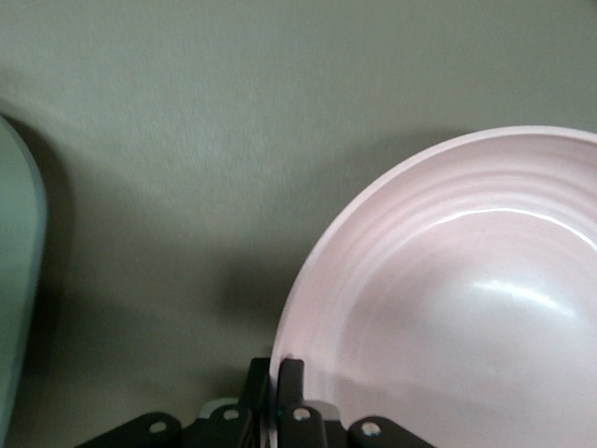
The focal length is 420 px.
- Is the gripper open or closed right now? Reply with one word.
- Closed
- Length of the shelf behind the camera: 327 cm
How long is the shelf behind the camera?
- The shelf behind the camera is 327 cm long.
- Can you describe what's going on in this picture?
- A black gripper is pinching the rim of a shiny pale pink dish, which fills the lower right of the view. Behind it is a plain grey-beige surface with soft shadows. Part of a pale green object with a rounded corner shows at the left edge.
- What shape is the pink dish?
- The pink dish looks round, with a smoothly curved rim.
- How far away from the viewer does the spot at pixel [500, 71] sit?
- Approx. 17.6 centimeters
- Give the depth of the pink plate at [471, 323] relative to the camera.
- Approx. 16.7 centimeters
